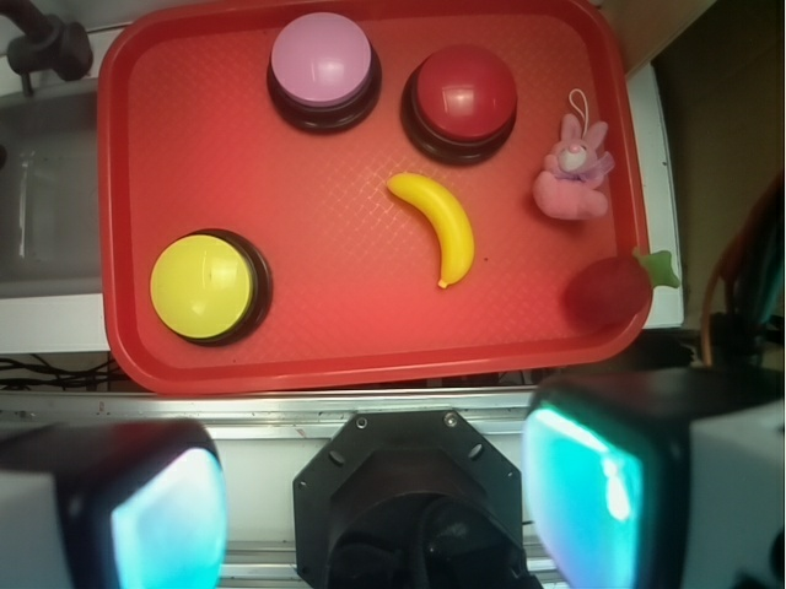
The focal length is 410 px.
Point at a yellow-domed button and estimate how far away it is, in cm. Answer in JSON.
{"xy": [203, 279], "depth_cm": 26.8}
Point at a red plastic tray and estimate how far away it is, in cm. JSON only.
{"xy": [200, 153], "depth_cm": 30.3}
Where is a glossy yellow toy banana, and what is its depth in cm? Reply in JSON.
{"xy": [426, 195], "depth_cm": 28.3}
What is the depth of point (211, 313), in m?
0.270
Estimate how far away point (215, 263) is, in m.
0.269
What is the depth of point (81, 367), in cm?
30.2
